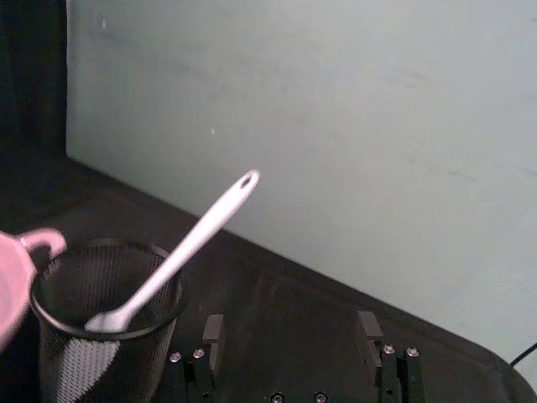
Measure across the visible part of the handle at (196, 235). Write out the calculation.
True size: about 13.4 cm
Opposite edges: (121, 311), (259, 174)
Size in the image = sqrt((259 - 121)^2 + (311 - 174)^2) = 194 px
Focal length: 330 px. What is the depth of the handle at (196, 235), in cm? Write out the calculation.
Distance = focal length * true size / size in the image = 330 * 13.4 / 194 = 22.8 cm
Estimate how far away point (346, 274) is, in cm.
79.0
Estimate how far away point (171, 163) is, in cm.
82.1
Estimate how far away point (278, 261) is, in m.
0.45
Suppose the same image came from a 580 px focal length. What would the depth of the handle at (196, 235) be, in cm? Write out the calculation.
Distance = focal length * true size / size in the image = 580 * 13.4 / 194 = 40.1 cm
